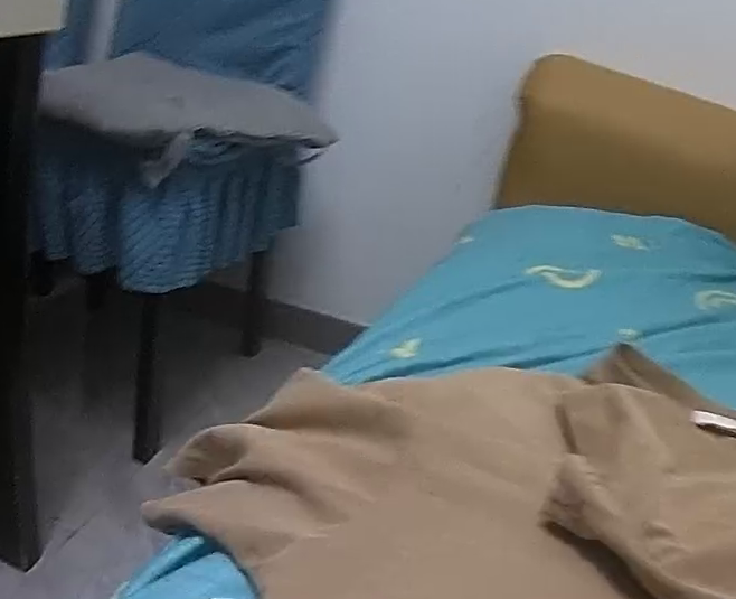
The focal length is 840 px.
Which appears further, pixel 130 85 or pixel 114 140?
pixel 130 85

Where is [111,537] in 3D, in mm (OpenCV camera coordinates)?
(-310, 268, 920)

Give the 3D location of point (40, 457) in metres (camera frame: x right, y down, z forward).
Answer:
(-0.439, 0.193, 1.029)

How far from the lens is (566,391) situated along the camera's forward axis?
50.4 cm

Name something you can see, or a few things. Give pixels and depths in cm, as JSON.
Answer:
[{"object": "tan shirt", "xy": [509, 559], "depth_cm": 35.2}]

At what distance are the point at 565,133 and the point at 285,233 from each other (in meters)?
0.533

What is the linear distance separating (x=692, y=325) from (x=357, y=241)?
74.0 cm

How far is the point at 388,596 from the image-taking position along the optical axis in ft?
1.052

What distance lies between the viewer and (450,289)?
70.3 cm

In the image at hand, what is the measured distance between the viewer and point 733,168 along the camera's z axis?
987 mm

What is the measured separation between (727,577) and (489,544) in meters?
0.119

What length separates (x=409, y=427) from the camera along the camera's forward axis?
0.421 meters

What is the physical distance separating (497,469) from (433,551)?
0.240ft

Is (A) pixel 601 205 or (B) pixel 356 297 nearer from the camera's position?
(A) pixel 601 205

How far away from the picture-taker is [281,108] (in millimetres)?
1126

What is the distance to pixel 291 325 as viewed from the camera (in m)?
1.422

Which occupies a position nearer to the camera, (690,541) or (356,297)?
(690,541)

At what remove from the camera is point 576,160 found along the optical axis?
1053 millimetres
